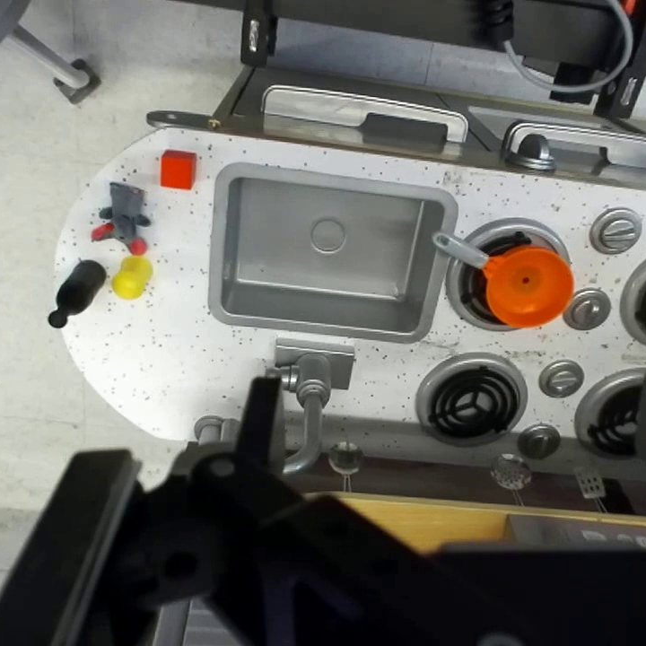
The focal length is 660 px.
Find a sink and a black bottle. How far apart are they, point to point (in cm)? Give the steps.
Sink: at (223, 243), depth ≈ 71.1 cm
Black bottle: at (80, 288), depth ≈ 69.7 cm
Difference across the image ≈ 15.7 cm
Depth difference = 71.1 - 69.7 = 1.4 cm
Distance = √(difference across the image² + depth difference²) = √(15.7² + 1.4²) = 15.8 cm
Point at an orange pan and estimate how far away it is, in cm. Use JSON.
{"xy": [528, 287], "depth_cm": 69.7}
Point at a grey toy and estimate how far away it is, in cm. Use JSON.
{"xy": [124, 215], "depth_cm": 68.4}
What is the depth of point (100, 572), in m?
0.09
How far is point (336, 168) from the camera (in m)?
0.66
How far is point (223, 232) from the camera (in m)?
0.70
